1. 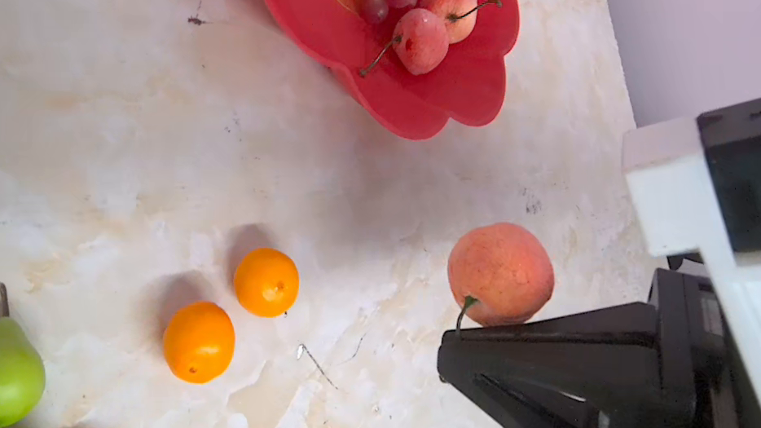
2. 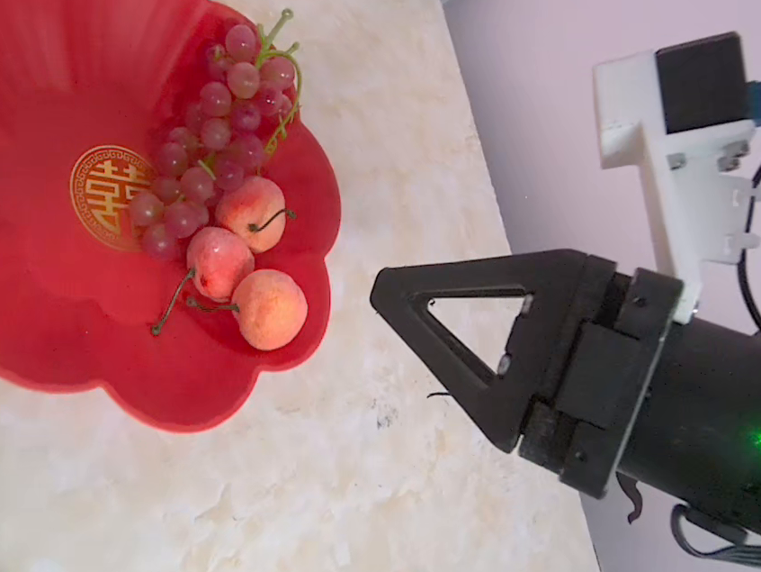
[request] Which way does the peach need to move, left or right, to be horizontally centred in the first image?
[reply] left
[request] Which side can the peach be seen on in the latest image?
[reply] left
